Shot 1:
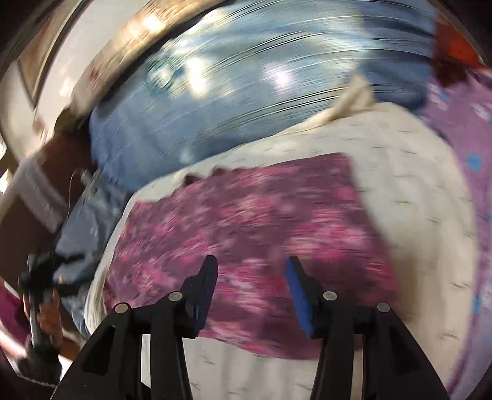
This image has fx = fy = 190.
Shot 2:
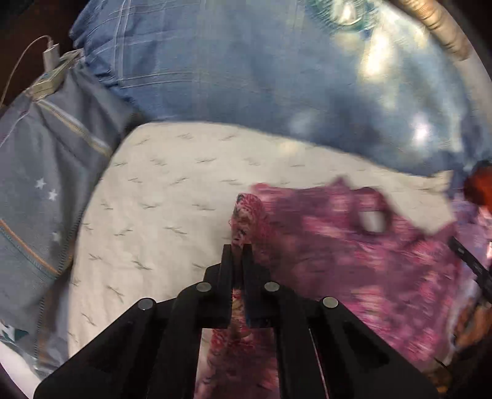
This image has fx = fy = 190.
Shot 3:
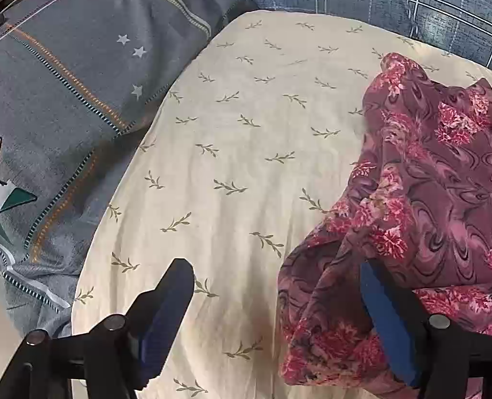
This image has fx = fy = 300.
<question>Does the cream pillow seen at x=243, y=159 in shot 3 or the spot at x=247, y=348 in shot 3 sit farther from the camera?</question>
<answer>The more distant is the cream pillow seen at x=243, y=159 in shot 3.</answer>
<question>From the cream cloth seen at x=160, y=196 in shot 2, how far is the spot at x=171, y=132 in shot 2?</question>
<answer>About 4.7 inches apart.</answer>
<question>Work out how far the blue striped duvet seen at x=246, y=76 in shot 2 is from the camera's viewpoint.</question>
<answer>It's 10.2 inches away.</answer>
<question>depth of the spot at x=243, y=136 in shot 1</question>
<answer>Close to 16.9 inches.</answer>
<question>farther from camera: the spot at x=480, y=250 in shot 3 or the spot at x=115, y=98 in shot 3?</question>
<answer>My answer is the spot at x=115, y=98 in shot 3.</answer>
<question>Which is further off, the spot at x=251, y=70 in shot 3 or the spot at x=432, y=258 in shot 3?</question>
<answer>Probably the spot at x=251, y=70 in shot 3.</answer>
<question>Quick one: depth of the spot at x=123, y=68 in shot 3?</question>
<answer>Approximately 10.6 inches.</answer>
